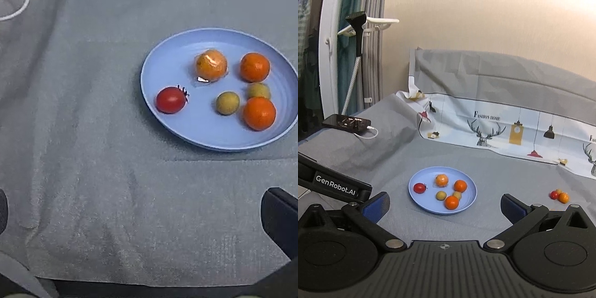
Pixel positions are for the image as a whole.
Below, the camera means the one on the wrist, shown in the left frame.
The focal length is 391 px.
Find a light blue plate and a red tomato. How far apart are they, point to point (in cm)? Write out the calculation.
Light blue plate: at (180, 131), depth ~ 43.0 cm
Red tomato: at (170, 100), depth ~ 43.6 cm
Offset across the image ~ 3.6 cm
Depth offset = 43.6 - 43.0 = 0.6 cm
Straight-line distance = sqrt(offset across the image**2 + depth offset**2) = sqrt(3.6**2 + 0.6**2) = 3.6 cm
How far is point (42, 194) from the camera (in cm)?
38.7
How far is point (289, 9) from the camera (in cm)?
57.9
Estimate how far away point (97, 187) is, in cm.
39.1
